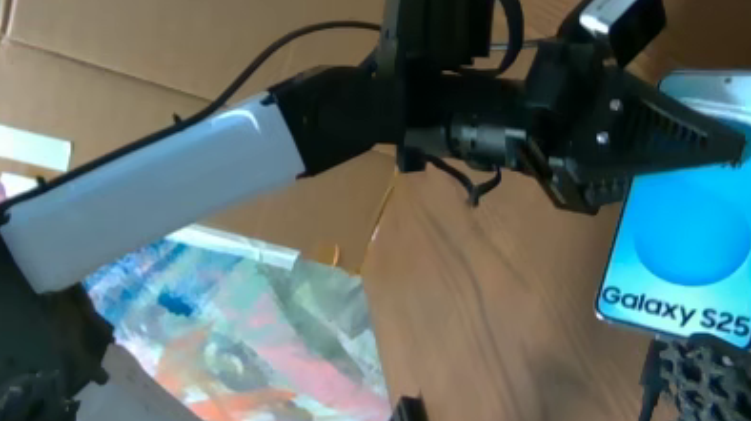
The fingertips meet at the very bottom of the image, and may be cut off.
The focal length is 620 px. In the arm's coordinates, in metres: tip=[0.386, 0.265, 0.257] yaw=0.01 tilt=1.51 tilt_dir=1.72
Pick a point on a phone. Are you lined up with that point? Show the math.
Phone: at (694, 246)
Going straight down, the gripper lands: right of the picture
Gap right in the picture ≈ -0.033 m
Gap up in the picture ≈ 0.168 m
Picture right, in the arm's axes = (cos(yaw), sin(yaw)) = (cos(0.01), sin(0.01)) = (1.000, 0.010)
Picture up, in the arm's axes = (-sin(yaw), cos(yaw)) = (-0.010, 1.000)
Move = gap right * picture right + gap up * picture up = -0.033 * (1.000, 0.010) + 0.168 * (-0.010, 1.000) = (-0.035, 0.168) m
New position = tip + move = (0.386, 0.265) + (-0.035, 0.168) = (0.351, 0.433) m
Distance to move = sqrt((-0.035)^2 + 0.168^2) = 0.172 m
Lined up (within 0.02 m)? 0.172 >= 0.02, so no
